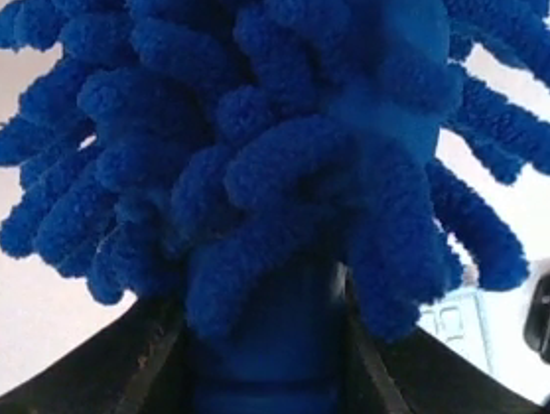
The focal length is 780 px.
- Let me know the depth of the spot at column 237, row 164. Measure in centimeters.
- 10.0 cm
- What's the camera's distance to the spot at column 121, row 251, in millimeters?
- 115 mm
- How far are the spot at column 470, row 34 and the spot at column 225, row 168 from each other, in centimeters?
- 4.4 cm
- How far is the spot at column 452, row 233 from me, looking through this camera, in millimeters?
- 118 mm
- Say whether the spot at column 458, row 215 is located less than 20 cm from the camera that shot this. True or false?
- True
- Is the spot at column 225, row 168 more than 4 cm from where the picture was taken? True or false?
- True
